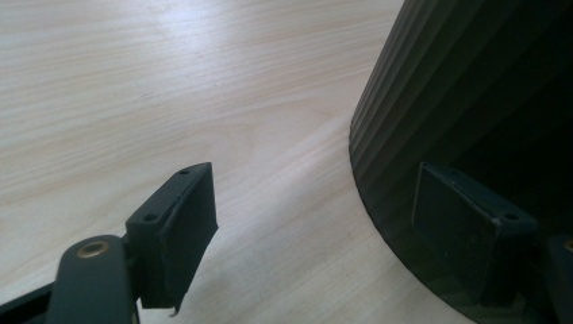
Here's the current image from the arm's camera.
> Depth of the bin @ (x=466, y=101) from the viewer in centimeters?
8.2
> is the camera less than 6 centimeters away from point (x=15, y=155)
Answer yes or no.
No
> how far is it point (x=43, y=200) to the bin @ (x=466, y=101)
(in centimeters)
17.5
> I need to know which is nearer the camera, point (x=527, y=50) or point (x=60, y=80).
point (x=527, y=50)
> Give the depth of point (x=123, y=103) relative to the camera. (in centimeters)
17.1
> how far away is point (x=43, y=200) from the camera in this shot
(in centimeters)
13.5
